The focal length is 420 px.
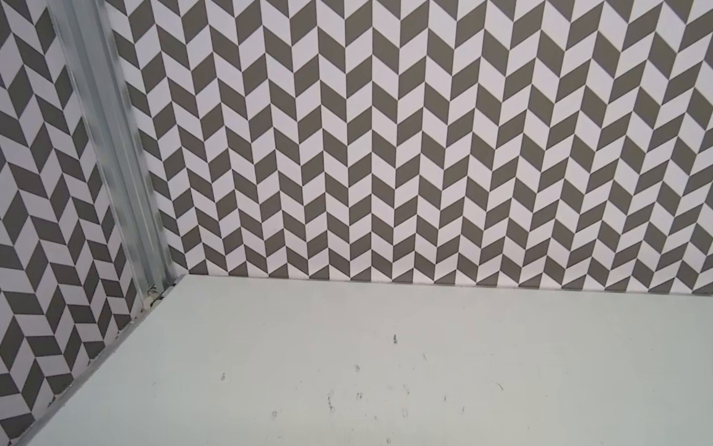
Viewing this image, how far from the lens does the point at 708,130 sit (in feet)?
1.350

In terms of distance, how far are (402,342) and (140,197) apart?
32.2cm

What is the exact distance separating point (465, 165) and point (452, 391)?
9.03 inches

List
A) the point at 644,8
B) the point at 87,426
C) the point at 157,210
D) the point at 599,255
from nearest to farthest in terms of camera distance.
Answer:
the point at 87,426 < the point at 644,8 < the point at 599,255 < the point at 157,210

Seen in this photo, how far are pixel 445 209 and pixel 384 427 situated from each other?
0.252m

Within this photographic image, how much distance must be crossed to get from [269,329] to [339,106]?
217 mm

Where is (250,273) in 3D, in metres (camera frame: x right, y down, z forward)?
(-0.127, 0.062, 0.512)

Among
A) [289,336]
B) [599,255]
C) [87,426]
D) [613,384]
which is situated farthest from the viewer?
[599,255]

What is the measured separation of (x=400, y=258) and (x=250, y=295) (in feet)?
0.568

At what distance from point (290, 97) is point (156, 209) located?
198mm

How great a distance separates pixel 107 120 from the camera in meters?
0.444

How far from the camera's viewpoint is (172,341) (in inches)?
14.34

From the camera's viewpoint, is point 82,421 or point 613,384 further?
point 613,384

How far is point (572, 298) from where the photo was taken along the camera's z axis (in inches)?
16.65

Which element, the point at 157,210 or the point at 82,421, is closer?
the point at 82,421

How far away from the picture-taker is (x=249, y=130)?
457 mm

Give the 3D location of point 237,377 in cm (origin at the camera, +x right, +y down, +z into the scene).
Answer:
(-9.5, 11.7, 31.8)

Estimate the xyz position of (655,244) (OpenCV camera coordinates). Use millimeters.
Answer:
(327, 21, 447)

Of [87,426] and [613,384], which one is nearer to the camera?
[87,426]

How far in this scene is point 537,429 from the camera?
10.42 inches

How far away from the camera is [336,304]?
0.415 metres

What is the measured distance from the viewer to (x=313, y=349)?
13.75 inches

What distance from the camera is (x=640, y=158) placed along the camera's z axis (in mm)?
425
